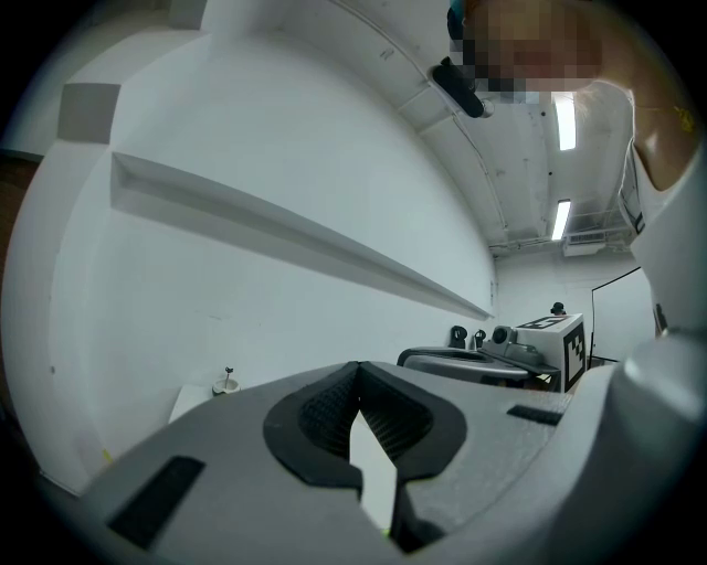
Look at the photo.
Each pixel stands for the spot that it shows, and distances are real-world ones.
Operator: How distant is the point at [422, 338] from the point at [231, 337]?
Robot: 1.39 meters.
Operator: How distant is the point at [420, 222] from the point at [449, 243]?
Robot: 0.58 meters.
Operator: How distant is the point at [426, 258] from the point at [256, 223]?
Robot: 1.13 meters.
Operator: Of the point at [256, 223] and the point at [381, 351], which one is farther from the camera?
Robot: The point at [381, 351].
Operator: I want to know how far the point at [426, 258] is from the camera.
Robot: 1.21 meters.
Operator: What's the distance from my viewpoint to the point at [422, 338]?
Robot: 1.38 meters.
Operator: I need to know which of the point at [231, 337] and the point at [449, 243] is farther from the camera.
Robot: The point at [449, 243].
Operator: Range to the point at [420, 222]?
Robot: 1.20 meters.
